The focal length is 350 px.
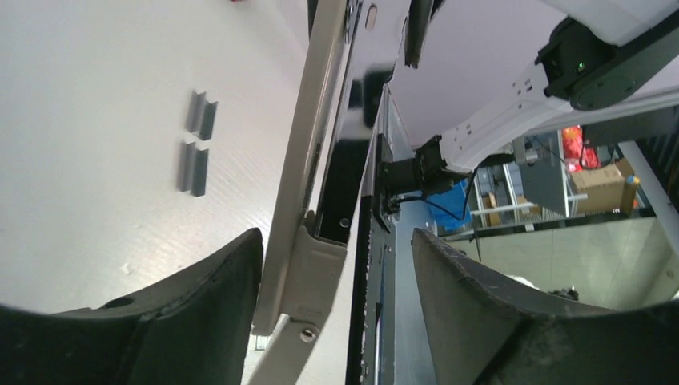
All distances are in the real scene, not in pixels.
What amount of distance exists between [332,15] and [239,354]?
112mm

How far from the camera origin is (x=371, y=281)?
505 mm

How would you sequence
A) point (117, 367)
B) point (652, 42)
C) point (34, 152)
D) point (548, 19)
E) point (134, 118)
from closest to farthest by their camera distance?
point (117, 367) < point (34, 152) < point (134, 118) < point (652, 42) < point (548, 19)

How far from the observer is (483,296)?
77 mm

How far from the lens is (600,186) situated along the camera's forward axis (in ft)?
12.87

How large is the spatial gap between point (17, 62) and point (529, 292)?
0.730ft

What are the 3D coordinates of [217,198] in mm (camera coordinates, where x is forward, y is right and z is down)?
(256, -93, 2)

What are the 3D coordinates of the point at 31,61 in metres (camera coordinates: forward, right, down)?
(0.161, -0.146, -0.063)

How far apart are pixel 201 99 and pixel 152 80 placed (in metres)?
0.04

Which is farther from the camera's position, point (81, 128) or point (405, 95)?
point (405, 95)

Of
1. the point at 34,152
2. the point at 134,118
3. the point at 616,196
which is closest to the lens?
the point at 34,152

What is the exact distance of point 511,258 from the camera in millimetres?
4409

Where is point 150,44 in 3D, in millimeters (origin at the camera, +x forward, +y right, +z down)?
(225, -126, -99)

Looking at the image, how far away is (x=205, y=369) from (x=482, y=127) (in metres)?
0.49

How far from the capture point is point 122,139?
0.640ft

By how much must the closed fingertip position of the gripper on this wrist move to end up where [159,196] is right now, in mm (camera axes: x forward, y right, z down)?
(62, -110, -16)

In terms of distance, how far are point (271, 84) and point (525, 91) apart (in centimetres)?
30.9

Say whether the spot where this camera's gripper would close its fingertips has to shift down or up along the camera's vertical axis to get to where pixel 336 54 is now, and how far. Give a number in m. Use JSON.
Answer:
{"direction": "up", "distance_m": 0.066}

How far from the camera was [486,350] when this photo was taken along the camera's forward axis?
2.95 inches

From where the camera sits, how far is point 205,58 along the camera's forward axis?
0.891 ft

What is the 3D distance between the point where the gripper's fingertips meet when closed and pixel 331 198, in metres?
0.03

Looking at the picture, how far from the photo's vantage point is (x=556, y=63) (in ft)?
1.28

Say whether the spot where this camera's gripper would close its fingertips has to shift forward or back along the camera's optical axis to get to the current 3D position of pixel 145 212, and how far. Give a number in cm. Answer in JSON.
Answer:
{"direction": "forward", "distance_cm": 5.1}

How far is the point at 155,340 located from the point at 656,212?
521.2cm

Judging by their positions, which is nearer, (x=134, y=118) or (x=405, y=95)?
(x=134, y=118)

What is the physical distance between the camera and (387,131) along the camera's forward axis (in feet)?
2.49

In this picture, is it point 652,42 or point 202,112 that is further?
point 652,42
